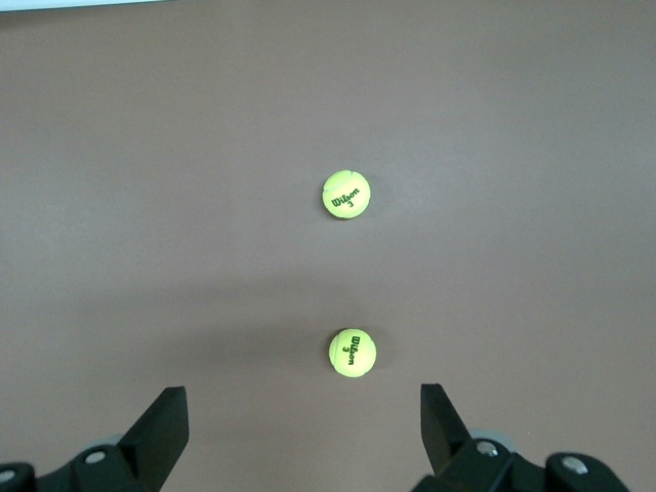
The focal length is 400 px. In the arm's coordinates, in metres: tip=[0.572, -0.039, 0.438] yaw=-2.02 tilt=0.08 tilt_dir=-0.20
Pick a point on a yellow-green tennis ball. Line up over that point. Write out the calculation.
Yellow-green tennis ball: pixel (346, 192)
Where the gripper would land: (326, 275)
Gap right in the image ≈ 0.030 m
Gap up in the image ≈ 0.121 m
Image right, in the arm's axes = (cos(yaw), sin(yaw)) = (cos(-2.02), sin(-2.02)) = (-0.434, -0.901)
Image up, in the arm's axes = (-sin(yaw), cos(yaw)) = (0.901, -0.434)
Move = gap right × image right + gap up × image up = 0.030 × (-0.434, -0.901) + 0.121 × (0.901, -0.434) = (0.096, -0.080) m
Goal = tip + move = (0.572, -0.039) + (0.096, -0.080) = (0.668, -0.119) m
Distance to move = √(0.096² + (-0.080)²) = 0.125 m
Lined up before the move (within 0.02 m)? 0.125 ≥ 0.02, so no
